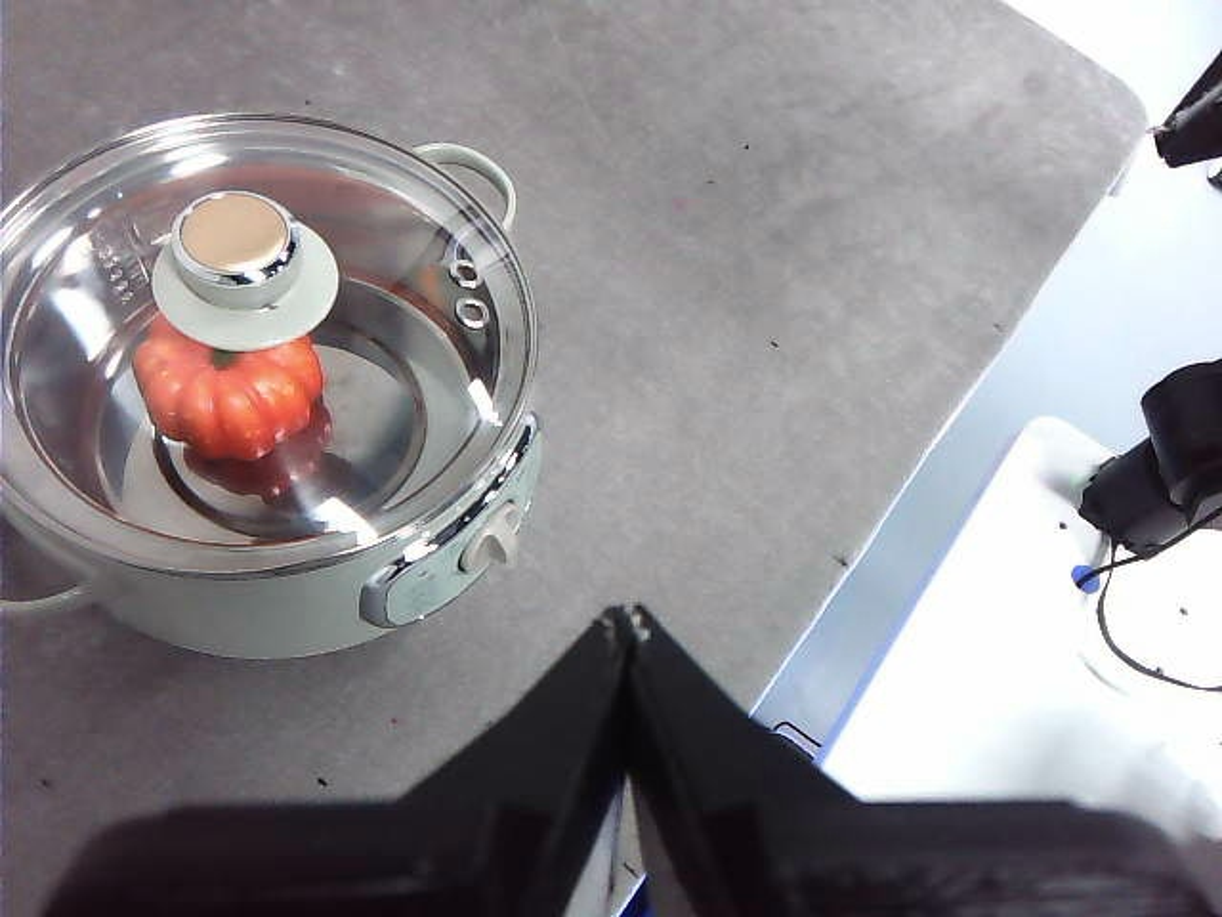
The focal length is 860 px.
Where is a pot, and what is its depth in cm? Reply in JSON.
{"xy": [287, 602], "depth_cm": 36.1}
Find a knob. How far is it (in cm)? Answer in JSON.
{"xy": [239, 258], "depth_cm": 33.3}
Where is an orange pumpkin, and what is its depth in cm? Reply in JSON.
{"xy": [224, 396], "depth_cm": 39.1}
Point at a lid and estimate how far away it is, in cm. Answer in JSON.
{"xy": [365, 404], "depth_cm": 51.1}
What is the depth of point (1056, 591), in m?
0.638
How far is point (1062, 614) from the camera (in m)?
0.624
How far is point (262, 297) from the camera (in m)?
0.344
